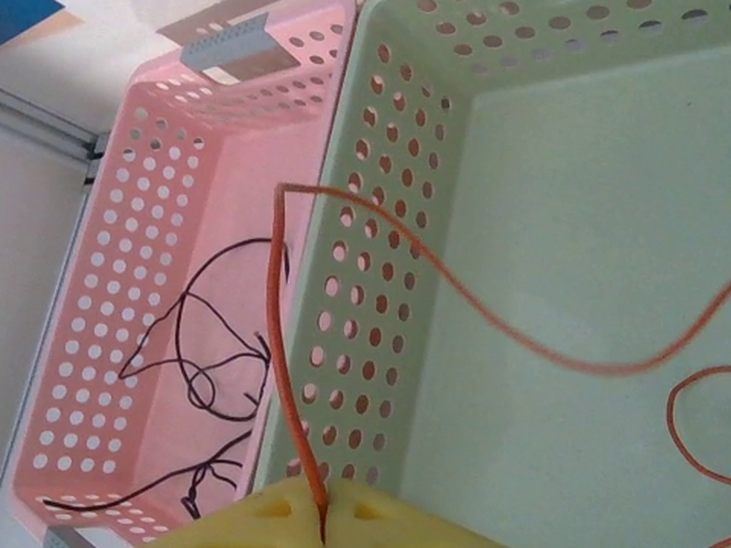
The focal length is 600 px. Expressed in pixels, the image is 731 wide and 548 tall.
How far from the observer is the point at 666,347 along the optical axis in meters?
0.22

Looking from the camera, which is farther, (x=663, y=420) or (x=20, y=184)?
(x=20, y=184)

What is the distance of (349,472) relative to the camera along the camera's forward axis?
255mm

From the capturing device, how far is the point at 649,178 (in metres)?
0.24

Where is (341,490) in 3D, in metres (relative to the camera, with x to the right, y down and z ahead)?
(-0.003, 0.031, 0.084)

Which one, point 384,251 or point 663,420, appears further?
point 384,251

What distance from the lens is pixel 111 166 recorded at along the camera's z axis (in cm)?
38.5

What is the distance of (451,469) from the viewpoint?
0.856 feet

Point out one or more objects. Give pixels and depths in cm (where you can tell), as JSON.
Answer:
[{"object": "long orange wire strand", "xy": [277, 324]}, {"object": "orange coils", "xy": [727, 370], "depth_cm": 20.9}]

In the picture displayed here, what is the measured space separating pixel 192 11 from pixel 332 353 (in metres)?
0.24

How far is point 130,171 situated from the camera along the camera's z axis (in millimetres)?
394

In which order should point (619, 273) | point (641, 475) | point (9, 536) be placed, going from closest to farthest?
1. point (641, 475)
2. point (619, 273)
3. point (9, 536)

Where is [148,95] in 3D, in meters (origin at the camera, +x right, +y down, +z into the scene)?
(-0.147, -0.121, 0.398)

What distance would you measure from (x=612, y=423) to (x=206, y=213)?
30.9 cm

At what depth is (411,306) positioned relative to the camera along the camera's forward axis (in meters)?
0.28

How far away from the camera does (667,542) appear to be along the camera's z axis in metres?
0.20

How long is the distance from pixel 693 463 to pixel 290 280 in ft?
0.51

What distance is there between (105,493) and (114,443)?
33mm
